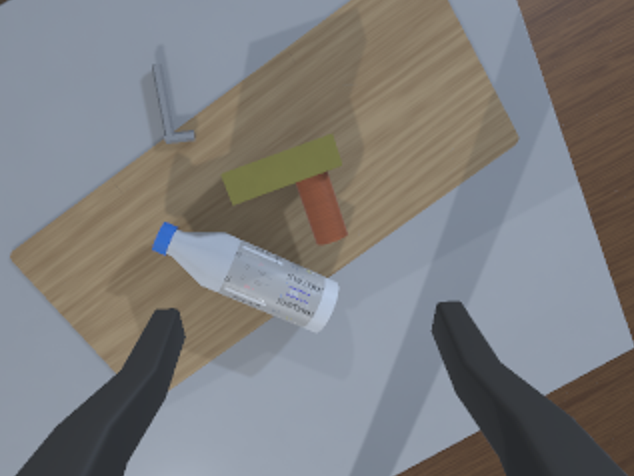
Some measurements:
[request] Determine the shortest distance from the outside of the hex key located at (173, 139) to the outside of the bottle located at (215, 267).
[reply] 8 cm
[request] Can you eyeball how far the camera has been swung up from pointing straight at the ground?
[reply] 12°
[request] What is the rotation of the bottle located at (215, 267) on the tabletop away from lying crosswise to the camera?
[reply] 26°
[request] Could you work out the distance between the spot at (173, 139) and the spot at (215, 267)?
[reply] 13 cm
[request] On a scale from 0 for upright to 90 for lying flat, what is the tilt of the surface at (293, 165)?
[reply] 90°
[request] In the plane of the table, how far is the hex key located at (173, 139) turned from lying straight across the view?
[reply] 83°
